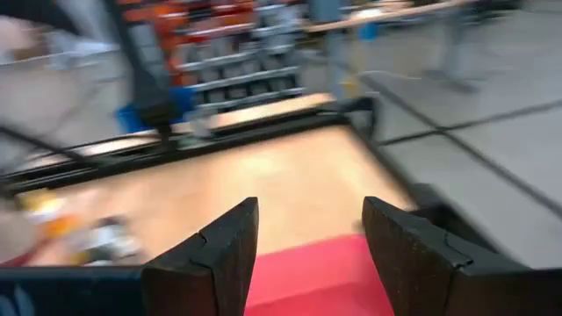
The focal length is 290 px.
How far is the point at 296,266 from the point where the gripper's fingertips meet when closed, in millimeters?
203

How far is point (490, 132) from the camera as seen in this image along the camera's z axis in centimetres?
197.0

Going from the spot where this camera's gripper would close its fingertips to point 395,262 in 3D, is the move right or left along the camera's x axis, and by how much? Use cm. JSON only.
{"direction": "right", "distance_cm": 2.2}

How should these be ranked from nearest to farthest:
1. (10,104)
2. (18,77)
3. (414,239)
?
(414,239), (10,104), (18,77)

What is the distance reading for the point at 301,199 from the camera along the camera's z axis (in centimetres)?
43.6

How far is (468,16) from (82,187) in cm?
305.6

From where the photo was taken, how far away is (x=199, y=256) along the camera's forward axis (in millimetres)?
61

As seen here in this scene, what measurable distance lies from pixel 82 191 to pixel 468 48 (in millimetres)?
4036

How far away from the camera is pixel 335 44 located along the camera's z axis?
235.7 centimetres

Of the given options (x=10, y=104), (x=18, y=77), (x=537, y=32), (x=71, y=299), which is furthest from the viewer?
(x=18, y=77)

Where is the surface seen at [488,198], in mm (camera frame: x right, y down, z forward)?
(1089, 207, 1484)

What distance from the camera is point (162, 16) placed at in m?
1.98

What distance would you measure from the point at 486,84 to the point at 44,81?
6067mm

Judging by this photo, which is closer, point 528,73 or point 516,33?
point 528,73

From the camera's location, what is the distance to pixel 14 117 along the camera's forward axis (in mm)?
3367

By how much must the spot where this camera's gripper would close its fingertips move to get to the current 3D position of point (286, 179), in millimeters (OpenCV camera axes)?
(-3, 15, 374)

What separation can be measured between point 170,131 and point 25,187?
29.3 centimetres

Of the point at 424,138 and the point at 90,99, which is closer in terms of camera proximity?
the point at 424,138

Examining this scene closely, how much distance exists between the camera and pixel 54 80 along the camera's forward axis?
4495 millimetres

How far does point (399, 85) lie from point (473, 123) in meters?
0.96

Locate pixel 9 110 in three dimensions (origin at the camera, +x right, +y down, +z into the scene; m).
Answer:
(-3.499, -0.633, 3.611)

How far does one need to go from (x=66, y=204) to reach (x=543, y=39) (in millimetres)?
4691

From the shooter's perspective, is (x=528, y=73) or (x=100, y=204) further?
(x=528, y=73)

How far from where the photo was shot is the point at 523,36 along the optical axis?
3.45 meters

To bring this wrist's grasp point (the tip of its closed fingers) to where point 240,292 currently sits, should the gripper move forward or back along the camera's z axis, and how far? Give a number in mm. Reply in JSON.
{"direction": "back", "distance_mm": 29}

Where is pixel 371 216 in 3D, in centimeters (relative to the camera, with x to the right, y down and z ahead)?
(3.1, 2.0, 9.7)

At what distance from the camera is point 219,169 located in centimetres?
53.5
